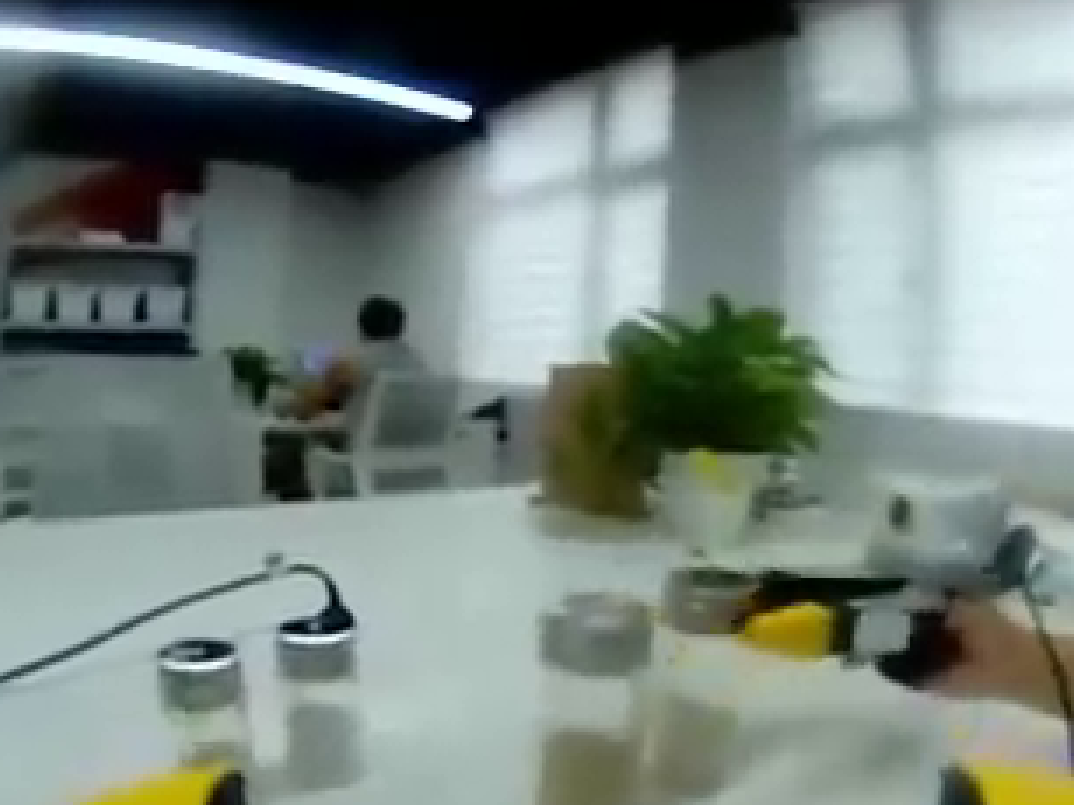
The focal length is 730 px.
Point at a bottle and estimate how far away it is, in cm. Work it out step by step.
Position in the image: (596, 638)
Edges: (545, 723), (643, 725)
Size in pixels = √((643 − 545)² + (725 − 723)²) = 98 px
True size ≈ 4.6 cm
Depth = focal length × true size / size in pixels = 730 × 4.6 / 98 = 34.3 cm
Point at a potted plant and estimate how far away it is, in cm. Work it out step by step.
Position in the image: (722, 393)
Edges: (627, 444), (823, 392)
Size in pixels = √((823 − 627)² + (444 − 392)²) = 203 px
True size ≈ 31.7 cm
Depth = focal length × true size / size in pixels = 730 × 31.7 / 203 = 114.0 cm
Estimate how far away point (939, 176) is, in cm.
233.3
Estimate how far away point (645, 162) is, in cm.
337.1
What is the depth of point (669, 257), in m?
3.29
